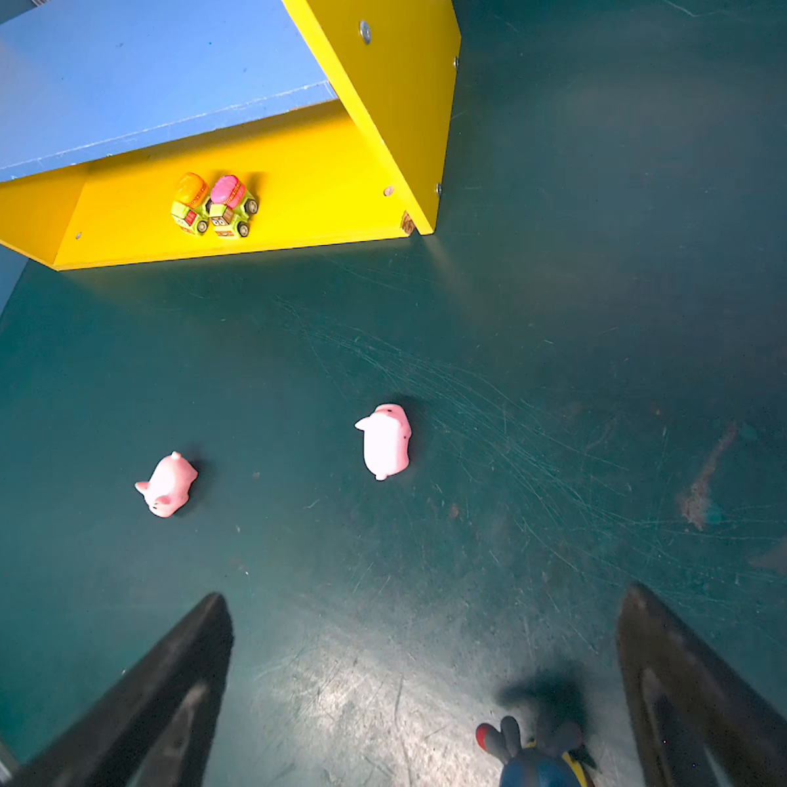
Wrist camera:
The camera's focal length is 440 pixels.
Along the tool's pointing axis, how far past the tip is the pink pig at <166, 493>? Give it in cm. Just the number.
21.4
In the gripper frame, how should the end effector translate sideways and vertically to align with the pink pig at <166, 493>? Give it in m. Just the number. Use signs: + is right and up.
[-0.195, -0.161]
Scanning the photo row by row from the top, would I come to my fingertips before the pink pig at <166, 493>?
no
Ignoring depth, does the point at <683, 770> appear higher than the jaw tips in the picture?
no
